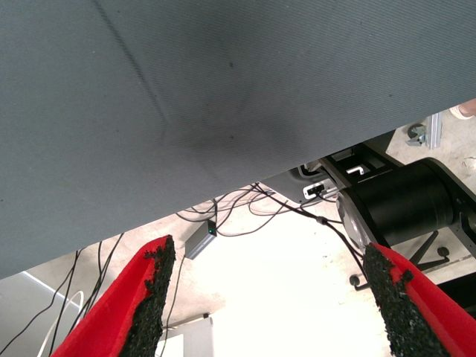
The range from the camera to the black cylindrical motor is 46.0cm.
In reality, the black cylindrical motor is 12.3cm wide.
